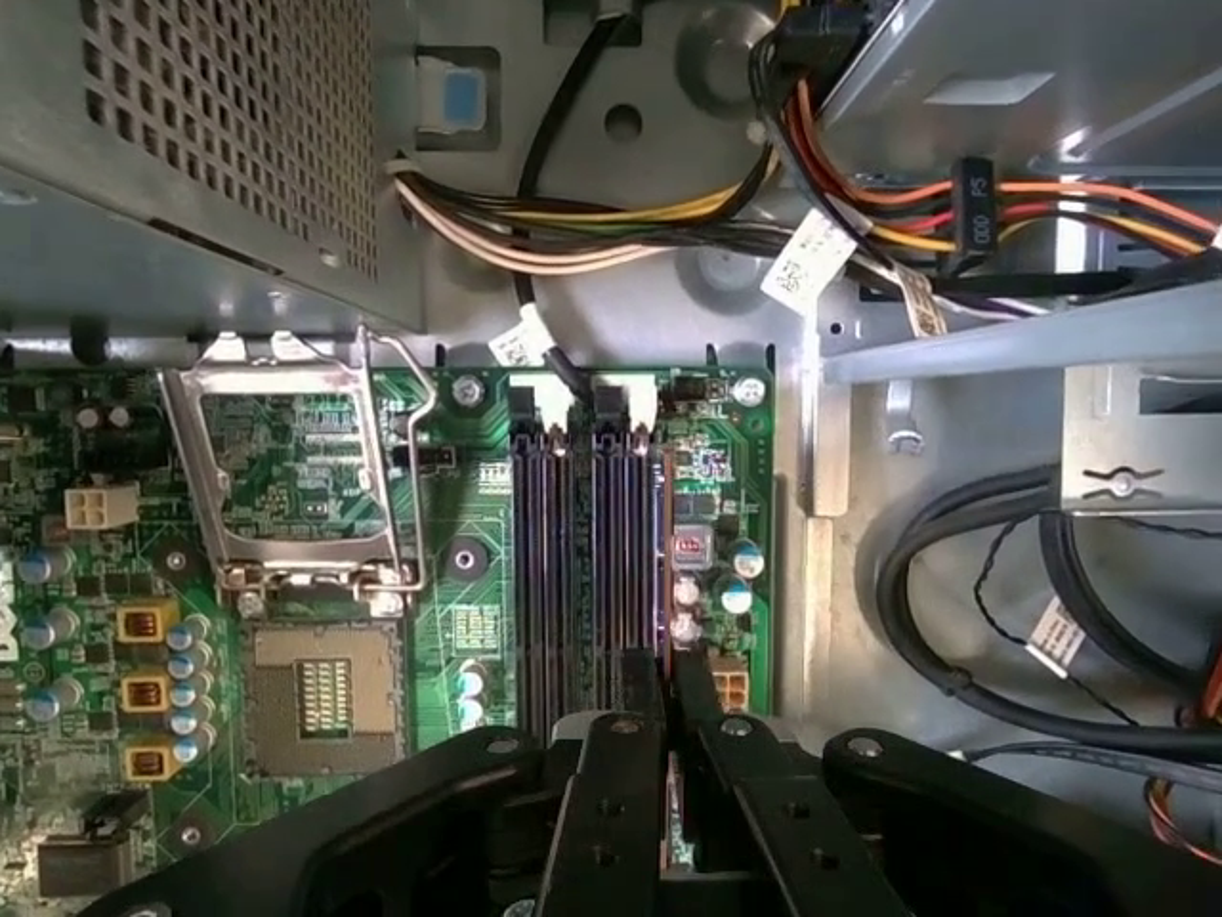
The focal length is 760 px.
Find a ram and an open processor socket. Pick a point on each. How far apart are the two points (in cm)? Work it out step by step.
Ram: pixel (665, 543), depth: about 19.2 cm
Open processor socket: pixel (314, 690), depth: about 19.8 cm
Offset across the image: about 10.0 cm
Depth offset = 19.8 - 19.2 = 0.6 cm
Distance = sqrt(offset across the image^2 + depth offset^2) = sqrt(10.0^2 + 0.6^2) = 10.0 cm
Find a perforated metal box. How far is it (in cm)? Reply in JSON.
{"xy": [210, 136], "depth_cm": 9.0}
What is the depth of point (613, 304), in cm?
20.1
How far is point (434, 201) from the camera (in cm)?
17.7
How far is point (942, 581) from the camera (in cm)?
21.6
